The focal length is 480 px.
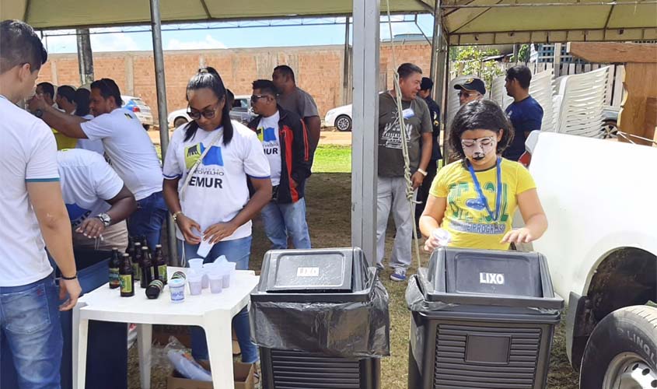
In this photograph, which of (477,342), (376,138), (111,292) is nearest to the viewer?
(477,342)

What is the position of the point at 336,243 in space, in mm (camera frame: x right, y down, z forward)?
(86, 544, 5254)

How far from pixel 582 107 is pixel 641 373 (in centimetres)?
319

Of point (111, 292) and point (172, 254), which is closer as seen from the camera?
point (111, 292)

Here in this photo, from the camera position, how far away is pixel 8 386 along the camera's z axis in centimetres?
187

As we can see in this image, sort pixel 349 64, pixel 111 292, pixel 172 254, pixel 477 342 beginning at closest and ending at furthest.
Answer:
pixel 477 342, pixel 111 292, pixel 172 254, pixel 349 64

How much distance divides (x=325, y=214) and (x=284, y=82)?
2389mm

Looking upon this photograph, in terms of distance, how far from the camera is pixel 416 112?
157 inches

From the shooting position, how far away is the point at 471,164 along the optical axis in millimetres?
2164

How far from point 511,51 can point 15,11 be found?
1506 cm

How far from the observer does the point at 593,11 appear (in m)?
7.29

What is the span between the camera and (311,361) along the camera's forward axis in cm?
164

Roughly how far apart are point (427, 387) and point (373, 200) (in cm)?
107

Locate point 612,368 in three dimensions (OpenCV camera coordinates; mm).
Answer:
(1077, 660, 1812)

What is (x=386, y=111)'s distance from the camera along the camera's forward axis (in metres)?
3.91

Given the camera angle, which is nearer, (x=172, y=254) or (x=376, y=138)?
(x=376, y=138)

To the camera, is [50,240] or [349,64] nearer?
[50,240]

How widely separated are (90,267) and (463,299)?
1.65m

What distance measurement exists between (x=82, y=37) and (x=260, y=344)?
1354cm

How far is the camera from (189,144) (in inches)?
93.3

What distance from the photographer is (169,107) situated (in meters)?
19.7

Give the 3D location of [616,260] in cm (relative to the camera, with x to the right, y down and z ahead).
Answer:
(123, 28, 204)

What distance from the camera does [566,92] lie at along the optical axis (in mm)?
4281
